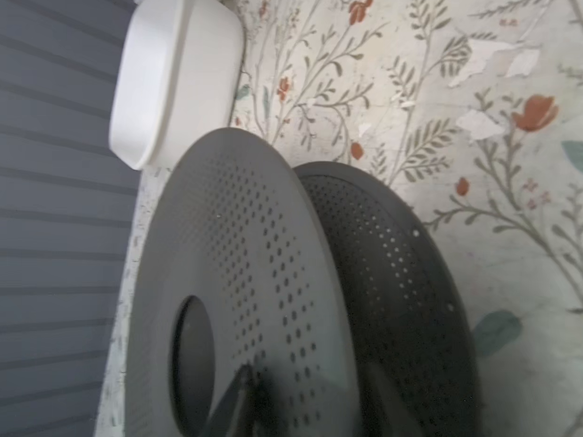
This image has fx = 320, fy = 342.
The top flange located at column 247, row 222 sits 0.117 meters from the camera.
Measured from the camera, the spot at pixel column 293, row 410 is 0.087 meters away.
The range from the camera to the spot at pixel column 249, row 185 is 0.117 meters.
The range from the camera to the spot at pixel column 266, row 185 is 0.108 meters.
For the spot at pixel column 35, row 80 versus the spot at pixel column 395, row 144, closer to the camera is the spot at pixel column 395, row 144.
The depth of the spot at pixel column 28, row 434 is 0.577 meters.
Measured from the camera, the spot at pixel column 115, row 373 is 0.518 meters away.
